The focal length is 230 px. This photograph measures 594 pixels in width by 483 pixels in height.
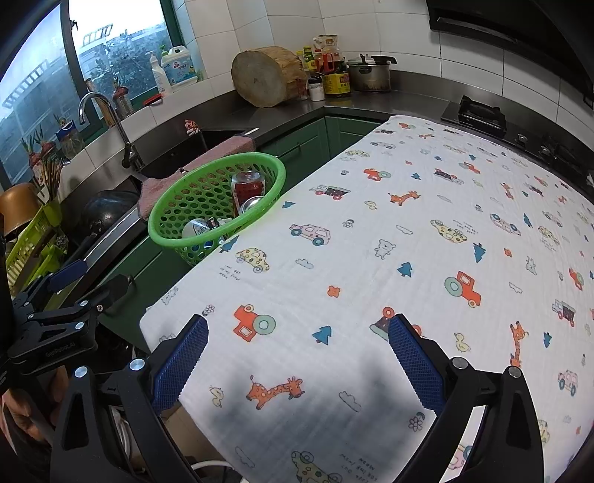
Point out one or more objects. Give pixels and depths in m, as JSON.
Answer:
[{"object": "tabletop", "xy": [371, 242], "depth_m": 0.247}]

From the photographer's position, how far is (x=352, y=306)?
7.93 inches

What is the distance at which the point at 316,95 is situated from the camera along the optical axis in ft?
2.628

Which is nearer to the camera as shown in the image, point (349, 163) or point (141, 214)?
point (349, 163)

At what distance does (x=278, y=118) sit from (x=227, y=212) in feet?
1.397

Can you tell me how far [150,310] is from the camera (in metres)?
0.239

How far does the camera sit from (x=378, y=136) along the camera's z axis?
0.440 m

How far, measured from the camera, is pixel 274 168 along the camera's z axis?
1.297 ft

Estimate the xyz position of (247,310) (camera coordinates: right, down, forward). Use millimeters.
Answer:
(-49, 57, 218)

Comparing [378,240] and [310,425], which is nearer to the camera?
[310,425]

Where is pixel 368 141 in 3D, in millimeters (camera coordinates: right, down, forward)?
(152, -235, 426)

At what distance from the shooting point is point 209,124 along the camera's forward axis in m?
0.900

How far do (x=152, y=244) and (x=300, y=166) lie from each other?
1.872 feet

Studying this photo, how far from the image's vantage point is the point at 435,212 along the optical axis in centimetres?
25.8

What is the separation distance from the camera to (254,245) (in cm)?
27.7

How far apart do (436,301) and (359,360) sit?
9.2cm

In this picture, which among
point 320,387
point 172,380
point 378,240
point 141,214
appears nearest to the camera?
point 172,380

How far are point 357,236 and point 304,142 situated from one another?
2.093 ft
